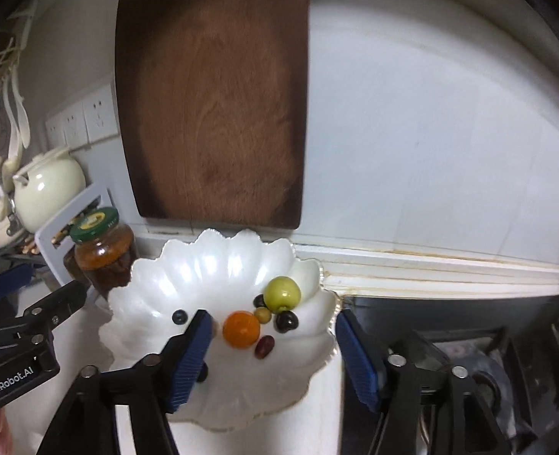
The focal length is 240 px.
So how far away from us is pixel (x=315, y=194) in this picture? Give it in m. Tell me briefly.
The distance from the camera to pixel (x=315, y=194) is 0.327 metres.
So how far away from us is pixel (x=241, y=216) in this picture? Give it in m. Tell me briefly.
The distance from the camera to pixel (x=241, y=216) is 0.321 metres.
So how far away from us is pixel (x=237, y=164) in this picture? Give it in m. Tell me briefly.
The distance from the camera to pixel (x=237, y=164) is 0.284 metres.
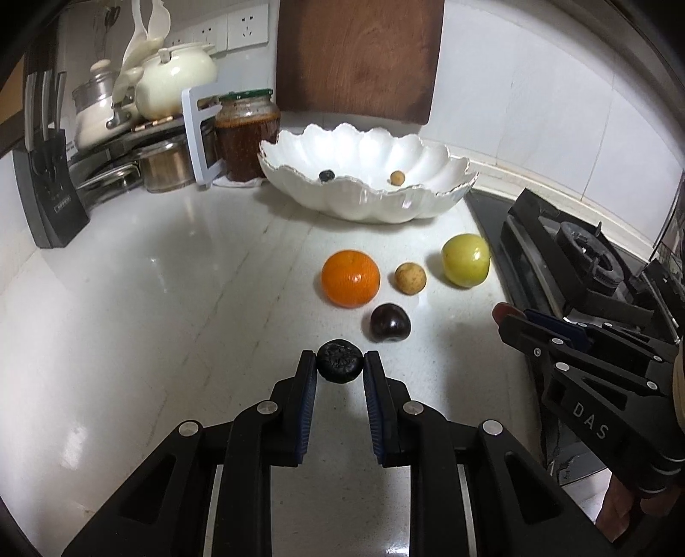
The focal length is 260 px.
So how far away from us is pixel (x=475, y=338) in this picture? Give it in m. Tell me briefly.
The distance from the camera to pixel (x=475, y=338) is 0.189 metres.
So how far away from us is pixel (x=234, y=214) in this picture? Give it in m. Tell me briefly.
The distance from the camera to pixel (x=234, y=214) is 0.304 metres.
So how far away from us is pixel (x=272, y=345) in this picture? Give it in m. Tell me briefly.
The distance from the camera to pixel (x=272, y=345) is 0.180 metres.
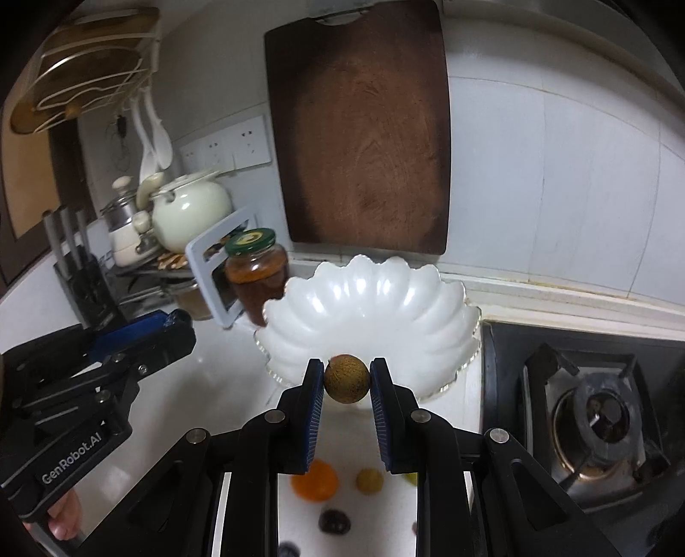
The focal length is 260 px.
So how far away from us is pixel (x=251, y=127) in this picture? Give it in m. Tell me briefly.
The distance from the camera to pixel (x=251, y=127) is 0.380 metres.
So how far away from us is pixel (x=302, y=428) in this picture? Give it in m. Tell me briefly.
The distance from the camera to pixel (x=302, y=428) is 0.077 metres.
So how far away from us is pixel (x=555, y=383) in this picture? Give it in m. Tell me briefly.
The distance from the camera to pixel (x=555, y=383) is 0.249 metres.
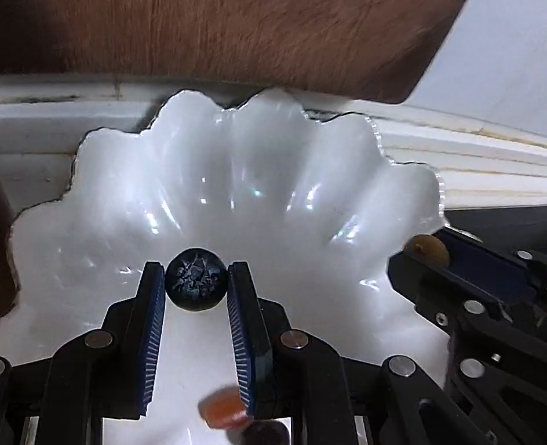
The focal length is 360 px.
So how far away from us is pixel (x=424, y=191) in this picture? Give it in m. Tell me briefly.
The distance from the camera to pixel (x=424, y=191) is 0.237 metres.
So how far away from us is pixel (x=296, y=409) in this picture? Give it in m. Tell me briefly.
The distance from the camera to pixel (x=296, y=409) is 0.071 metres.
So how far away from us is pixel (x=277, y=163) in this picture? Give it in m. Tell me briefly.
The distance from the camera to pixel (x=277, y=163) is 0.246 metres.
